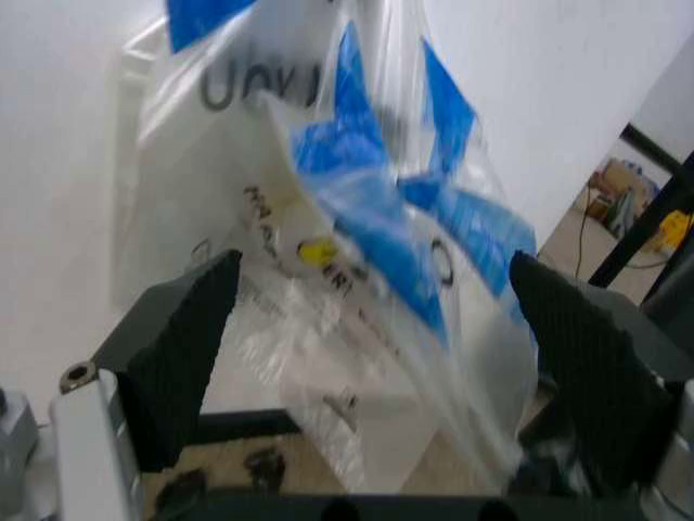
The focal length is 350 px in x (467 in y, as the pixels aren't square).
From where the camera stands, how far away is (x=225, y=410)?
53.2 cm

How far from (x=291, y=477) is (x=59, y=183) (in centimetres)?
45.1

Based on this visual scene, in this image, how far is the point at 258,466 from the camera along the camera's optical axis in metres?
0.56

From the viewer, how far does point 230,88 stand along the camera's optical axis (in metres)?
0.26

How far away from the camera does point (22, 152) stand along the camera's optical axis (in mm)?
272

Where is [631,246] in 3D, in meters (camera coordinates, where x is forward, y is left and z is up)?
(1.149, -0.941, 0.047)

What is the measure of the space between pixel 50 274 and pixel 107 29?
18.5 centimetres

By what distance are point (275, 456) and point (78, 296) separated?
0.35m

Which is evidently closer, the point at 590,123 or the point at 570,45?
the point at 570,45

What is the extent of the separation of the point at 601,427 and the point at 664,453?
0.038ft

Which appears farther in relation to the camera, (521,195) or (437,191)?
(521,195)

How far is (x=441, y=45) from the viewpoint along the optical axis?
35.7 centimetres

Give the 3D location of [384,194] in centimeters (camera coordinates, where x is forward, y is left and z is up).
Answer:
(20.5, -2.3, 3.1)

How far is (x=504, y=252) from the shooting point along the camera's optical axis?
9.09 inches

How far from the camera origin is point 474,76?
39.2 centimetres

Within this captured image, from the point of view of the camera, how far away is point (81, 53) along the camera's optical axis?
10.05 inches

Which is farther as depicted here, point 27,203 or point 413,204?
point 27,203
